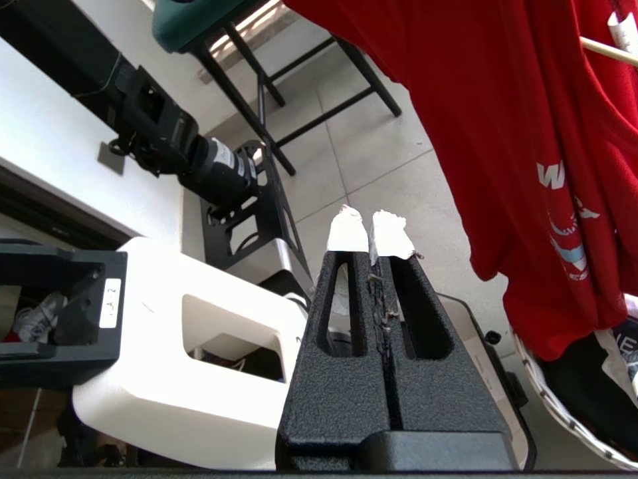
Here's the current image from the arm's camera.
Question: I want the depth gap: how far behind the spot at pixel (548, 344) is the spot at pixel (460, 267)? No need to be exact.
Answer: 51 cm

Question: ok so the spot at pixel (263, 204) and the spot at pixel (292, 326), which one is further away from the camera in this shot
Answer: the spot at pixel (263, 204)

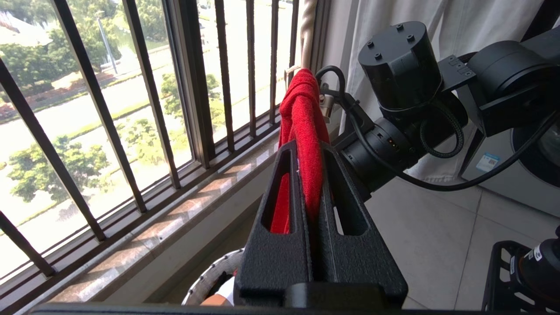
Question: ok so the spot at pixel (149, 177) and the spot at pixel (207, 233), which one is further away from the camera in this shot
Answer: the spot at pixel (207, 233)

